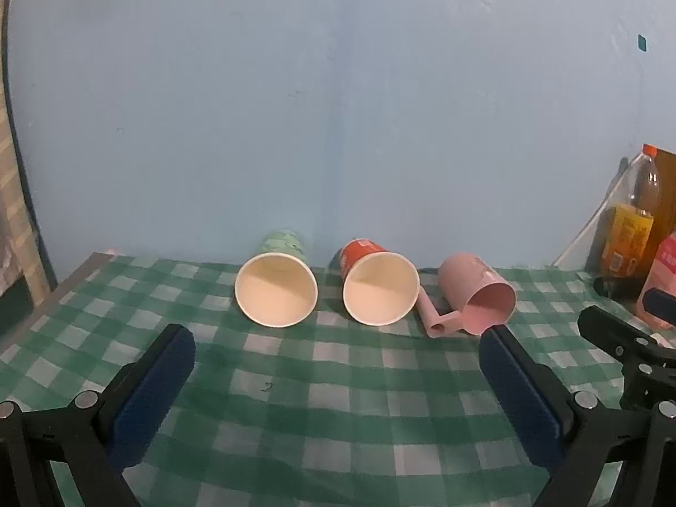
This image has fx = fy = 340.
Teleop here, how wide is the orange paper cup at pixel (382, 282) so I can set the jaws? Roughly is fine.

89 mm

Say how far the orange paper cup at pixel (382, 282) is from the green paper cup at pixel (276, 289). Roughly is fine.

126 mm

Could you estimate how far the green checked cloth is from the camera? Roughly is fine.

232 mm

